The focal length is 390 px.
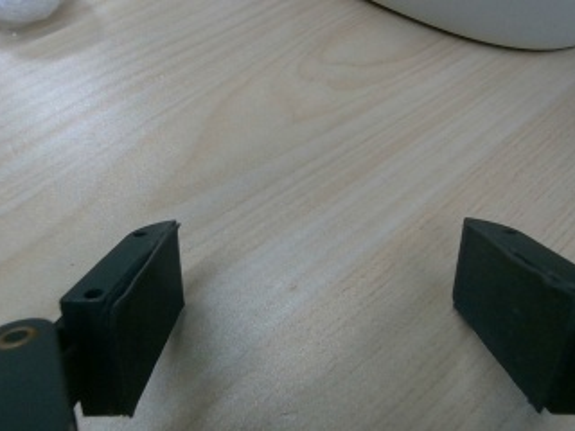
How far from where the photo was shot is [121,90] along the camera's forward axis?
0.15 m

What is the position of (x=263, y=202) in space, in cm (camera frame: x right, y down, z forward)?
(-0.8, -0.4, 12.3)

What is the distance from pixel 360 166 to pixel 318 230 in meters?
0.03

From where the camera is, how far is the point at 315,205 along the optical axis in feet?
0.40

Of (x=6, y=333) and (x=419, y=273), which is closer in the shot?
(x=6, y=333)

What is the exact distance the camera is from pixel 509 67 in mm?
152

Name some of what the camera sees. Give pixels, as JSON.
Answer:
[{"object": "white ball", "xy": [4, 8]}]

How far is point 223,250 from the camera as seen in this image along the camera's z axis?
0.12 metres

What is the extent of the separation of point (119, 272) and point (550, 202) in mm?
125

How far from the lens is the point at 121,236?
118 mm

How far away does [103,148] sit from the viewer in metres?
0.14

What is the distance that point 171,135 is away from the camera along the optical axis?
137 millimetres

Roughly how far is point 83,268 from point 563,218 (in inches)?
5.71

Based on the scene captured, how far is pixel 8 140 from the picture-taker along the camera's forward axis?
138 millimetres

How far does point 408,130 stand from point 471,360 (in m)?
0.08

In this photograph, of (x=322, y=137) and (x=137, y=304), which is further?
(x=322, y=137)

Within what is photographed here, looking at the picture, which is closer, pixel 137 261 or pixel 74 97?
pixel 137 261

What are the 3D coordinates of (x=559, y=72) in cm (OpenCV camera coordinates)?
(10.6, -5.6, 15.0)
